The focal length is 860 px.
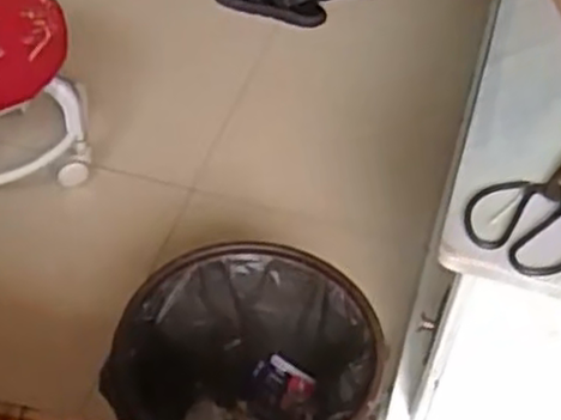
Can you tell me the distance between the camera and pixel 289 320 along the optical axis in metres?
0.916

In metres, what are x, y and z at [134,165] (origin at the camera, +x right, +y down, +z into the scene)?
(-0.238, -0.073, 1.405)

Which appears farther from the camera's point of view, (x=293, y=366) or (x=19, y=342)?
(x=19, y=342)

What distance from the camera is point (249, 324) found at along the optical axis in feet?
3.028

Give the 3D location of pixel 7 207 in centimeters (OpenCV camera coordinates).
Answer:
(-39.2, -0.4, 123.9)

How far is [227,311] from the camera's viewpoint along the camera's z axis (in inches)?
34.90

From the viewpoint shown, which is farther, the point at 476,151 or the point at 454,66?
the point at 454,66

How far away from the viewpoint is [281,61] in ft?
5.347

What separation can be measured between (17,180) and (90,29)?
479 mm

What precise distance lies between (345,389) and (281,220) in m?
0.525

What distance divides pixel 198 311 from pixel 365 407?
21.8 centimetres

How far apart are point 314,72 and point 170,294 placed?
87.7 cm

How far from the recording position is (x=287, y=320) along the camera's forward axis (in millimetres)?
917

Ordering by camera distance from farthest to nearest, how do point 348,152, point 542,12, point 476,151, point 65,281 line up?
point 348,152
point 65,281
point 542,12
point 476,151

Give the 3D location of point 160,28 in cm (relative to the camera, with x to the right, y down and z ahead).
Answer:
(-23.2, -35.1, 163.9)

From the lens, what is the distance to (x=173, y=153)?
1.446 meters

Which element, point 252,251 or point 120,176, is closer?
point 252,251

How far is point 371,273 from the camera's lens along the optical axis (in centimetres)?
117.8

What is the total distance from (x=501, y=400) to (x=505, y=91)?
31.1cm

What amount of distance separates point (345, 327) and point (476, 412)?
0.164 m

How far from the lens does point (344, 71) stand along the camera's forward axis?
1637 mm

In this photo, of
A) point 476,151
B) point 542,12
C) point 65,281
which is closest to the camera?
point 476,151

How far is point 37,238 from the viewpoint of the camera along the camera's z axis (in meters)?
1.222
